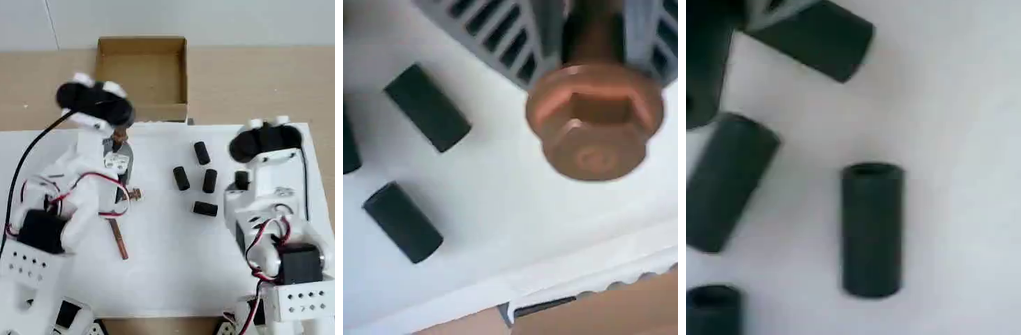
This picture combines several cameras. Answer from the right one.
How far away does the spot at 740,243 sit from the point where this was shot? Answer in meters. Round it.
0.25 m
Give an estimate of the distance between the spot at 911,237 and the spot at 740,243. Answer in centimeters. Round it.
10 cm
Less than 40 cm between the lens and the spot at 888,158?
yes
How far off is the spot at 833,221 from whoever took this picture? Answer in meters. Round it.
0.25 m
